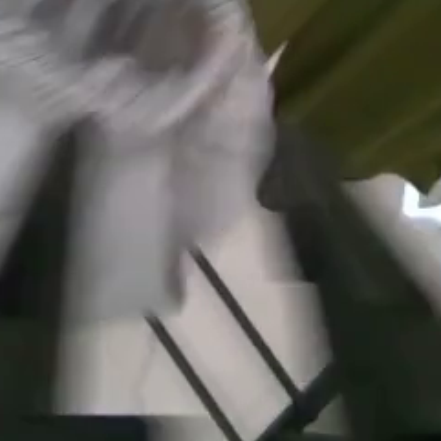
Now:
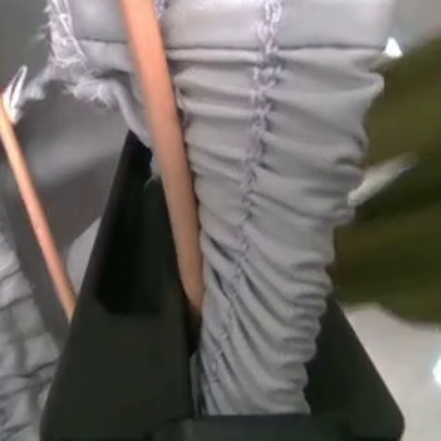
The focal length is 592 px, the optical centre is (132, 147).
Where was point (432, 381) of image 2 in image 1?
[404, 217]
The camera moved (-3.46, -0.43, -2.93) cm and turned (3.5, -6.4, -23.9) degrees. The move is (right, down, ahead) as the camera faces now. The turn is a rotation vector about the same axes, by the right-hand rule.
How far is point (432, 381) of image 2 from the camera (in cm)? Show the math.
In image 1: (404, 217)
Lens distortion: too large to triangulate
Depth: about 122.1 cm
